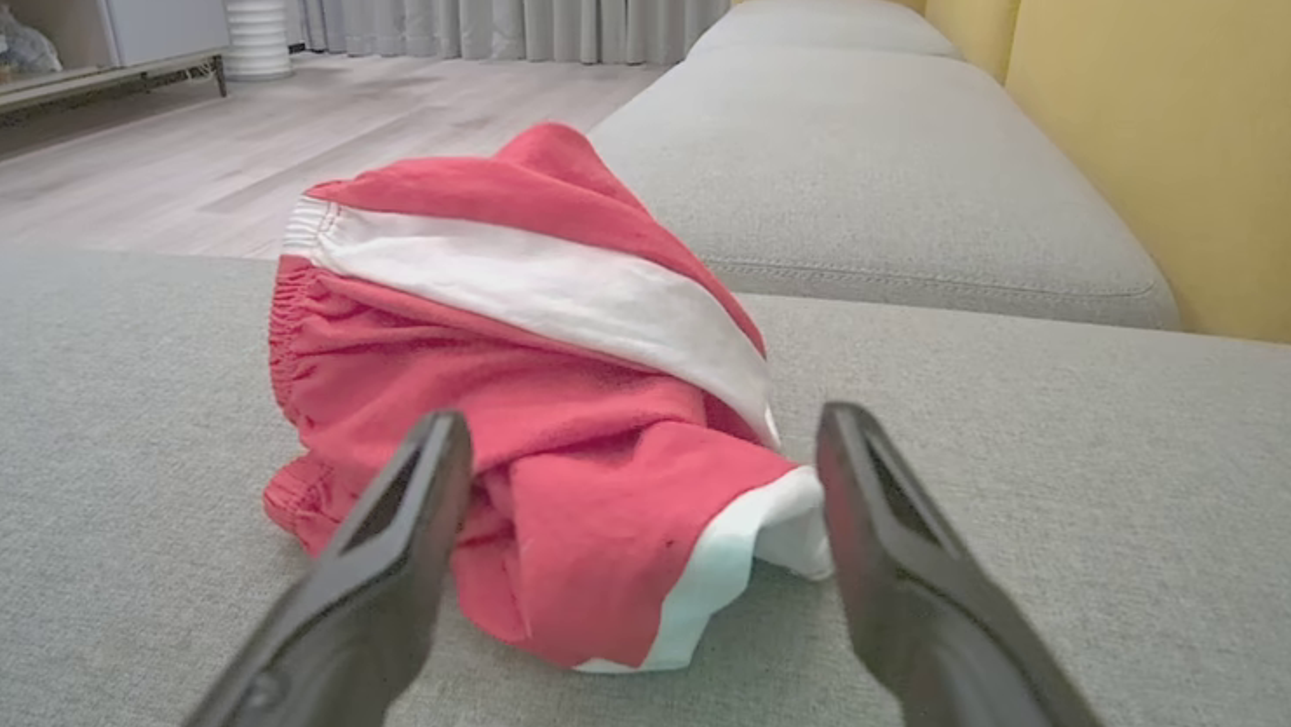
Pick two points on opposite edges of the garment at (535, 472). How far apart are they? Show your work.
Real span ≈ 15.0 cm
Opposite edges: (454, 157), (586, 669)
Span in pixels = √((586 − 454)² + (669 − 157)²) = 529 px
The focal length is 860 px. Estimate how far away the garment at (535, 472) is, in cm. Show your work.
Distance = focal length × real span ÷ span in pixels = 860 × 15.0 ÷ 529 = 24.4 cm
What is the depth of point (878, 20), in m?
2.071
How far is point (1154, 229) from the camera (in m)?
0.778
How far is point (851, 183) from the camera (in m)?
0.724
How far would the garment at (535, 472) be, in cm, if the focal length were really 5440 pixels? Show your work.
Distance = focal length × real span ÷ span in pixels = 5440 × 15.0 ÷ 529 = 154.3 cm
